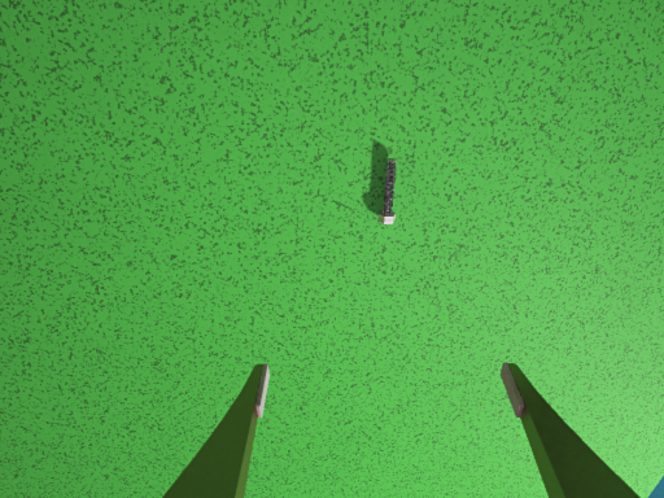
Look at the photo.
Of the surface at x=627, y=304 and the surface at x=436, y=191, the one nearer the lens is the surface at x=436, y=191.
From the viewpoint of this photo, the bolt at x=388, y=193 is 0.239 metres away.
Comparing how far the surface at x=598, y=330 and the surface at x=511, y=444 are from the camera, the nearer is the surface at x=598, y=330.
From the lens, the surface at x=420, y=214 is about 0.254 metres away.
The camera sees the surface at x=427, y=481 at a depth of 0.385 metres.
